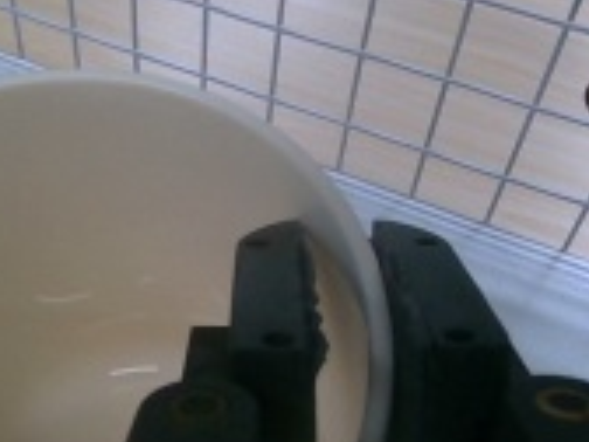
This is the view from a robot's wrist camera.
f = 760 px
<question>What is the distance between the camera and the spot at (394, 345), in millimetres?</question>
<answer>91</answer>
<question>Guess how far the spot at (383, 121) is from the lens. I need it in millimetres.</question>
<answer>299</answer>
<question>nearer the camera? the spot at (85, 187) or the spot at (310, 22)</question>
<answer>spot at (85, 187)</answer>
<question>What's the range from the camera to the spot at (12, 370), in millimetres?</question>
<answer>173</answer>
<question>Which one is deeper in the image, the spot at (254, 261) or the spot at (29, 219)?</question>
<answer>spot at (29, 219)</answer>
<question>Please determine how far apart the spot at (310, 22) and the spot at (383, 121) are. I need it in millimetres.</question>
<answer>74</answer>
